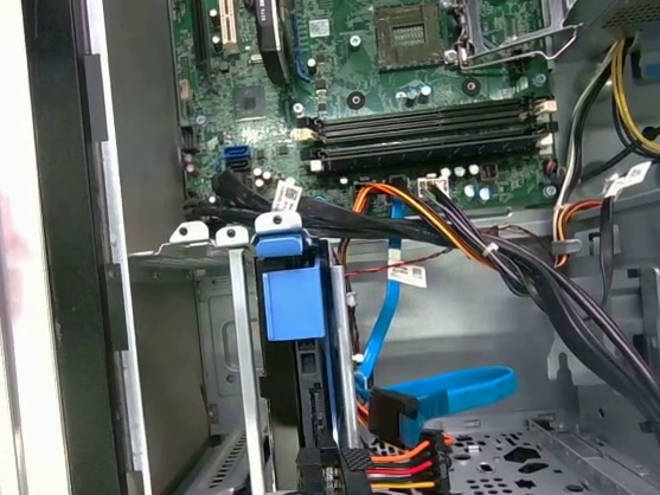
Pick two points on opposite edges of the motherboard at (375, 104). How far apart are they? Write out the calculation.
True size ~ 24.4 cm
Endpoints: (179, 104), (555, 104)
Apparent size = 555 - 179 = 376 px
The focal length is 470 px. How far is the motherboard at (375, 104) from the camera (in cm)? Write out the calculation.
Distance from the camera = focal length * true size / apparent size = 470 * 24.4 / 376 = 30.5 cm
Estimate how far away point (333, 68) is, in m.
0.316
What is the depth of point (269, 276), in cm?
17.7
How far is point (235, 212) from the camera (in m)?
0.263
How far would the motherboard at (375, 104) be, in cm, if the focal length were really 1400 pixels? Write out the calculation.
Distance from the camera = focal length * true size / apparent size = 1400 * 24.4 / 376 = 90.9 cm
